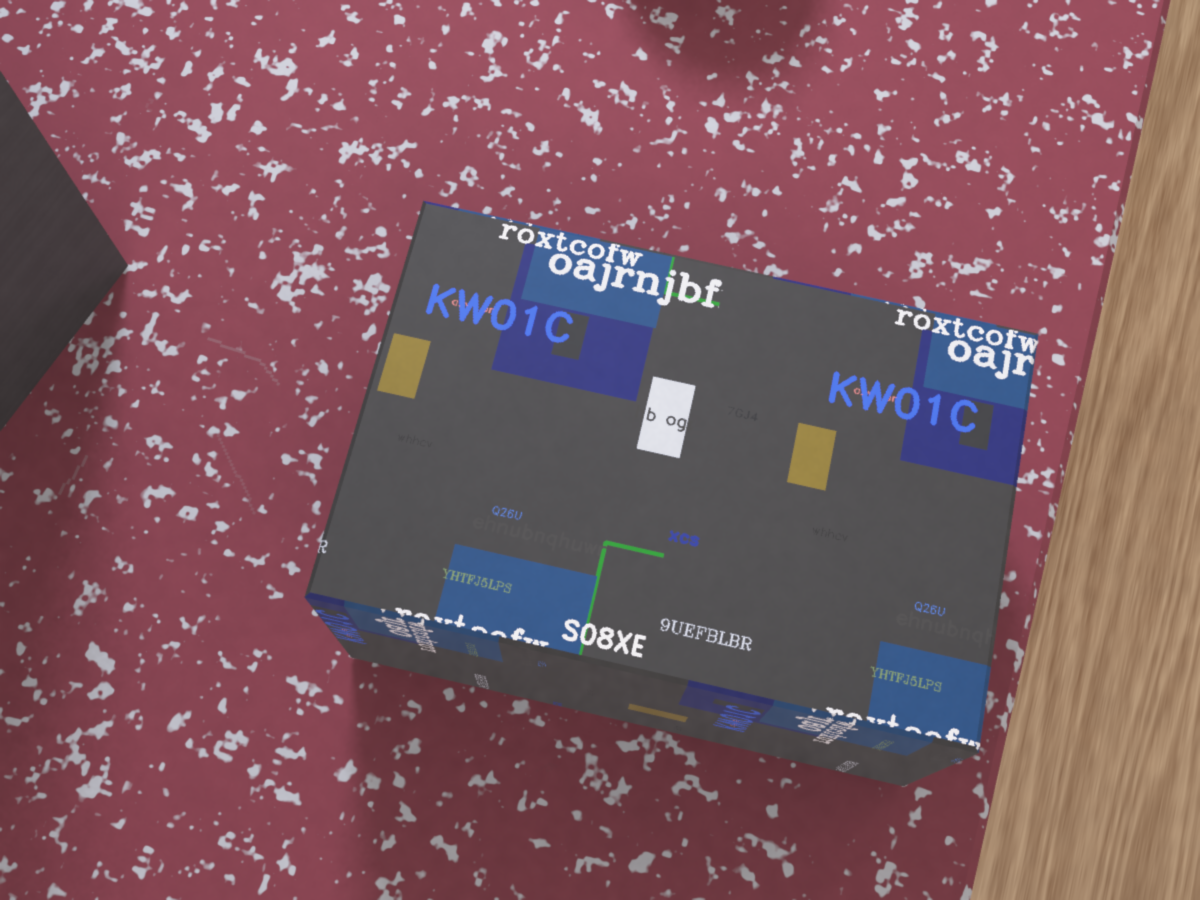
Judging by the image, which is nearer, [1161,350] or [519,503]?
[519,503]

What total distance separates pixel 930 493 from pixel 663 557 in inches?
1.69

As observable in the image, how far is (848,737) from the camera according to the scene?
22.7 cm

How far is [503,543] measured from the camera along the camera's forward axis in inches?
8.75

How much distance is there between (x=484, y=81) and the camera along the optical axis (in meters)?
0.308

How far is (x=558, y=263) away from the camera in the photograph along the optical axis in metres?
0.237

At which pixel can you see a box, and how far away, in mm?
(681, 497), 225 mm

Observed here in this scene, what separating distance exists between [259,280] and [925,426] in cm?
13.8

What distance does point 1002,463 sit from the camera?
0.748 feet

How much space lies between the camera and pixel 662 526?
0.224m

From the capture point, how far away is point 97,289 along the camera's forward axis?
0.286m

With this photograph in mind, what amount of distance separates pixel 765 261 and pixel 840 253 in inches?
0.61

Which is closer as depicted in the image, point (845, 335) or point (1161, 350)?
point (845, 335)

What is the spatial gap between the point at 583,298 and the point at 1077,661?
0.916 metres

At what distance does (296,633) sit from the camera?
0.885 ft

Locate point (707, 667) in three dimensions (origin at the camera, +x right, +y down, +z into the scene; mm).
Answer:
(16, 32, 217)

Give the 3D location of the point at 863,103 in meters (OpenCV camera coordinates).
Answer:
(0.056, -0.073, 0.308)

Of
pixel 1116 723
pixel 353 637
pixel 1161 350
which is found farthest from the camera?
pixel 1161 350
